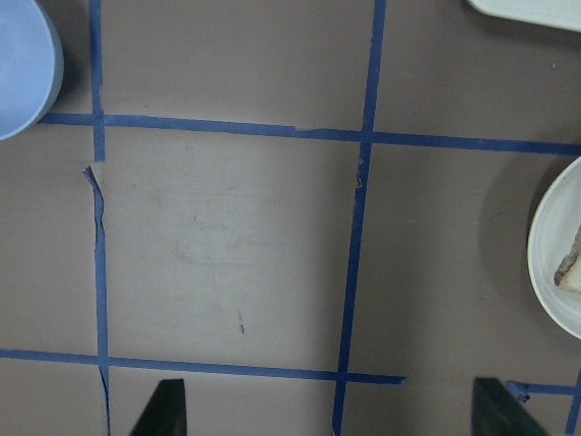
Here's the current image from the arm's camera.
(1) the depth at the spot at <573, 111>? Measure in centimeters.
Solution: 41.6
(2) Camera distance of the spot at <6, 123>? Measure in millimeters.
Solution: 391
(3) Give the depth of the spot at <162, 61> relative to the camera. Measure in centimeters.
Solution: 40.9
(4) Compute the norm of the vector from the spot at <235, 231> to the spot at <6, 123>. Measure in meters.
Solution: 0.212
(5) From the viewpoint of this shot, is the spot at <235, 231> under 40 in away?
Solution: yes
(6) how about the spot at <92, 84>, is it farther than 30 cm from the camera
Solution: yes
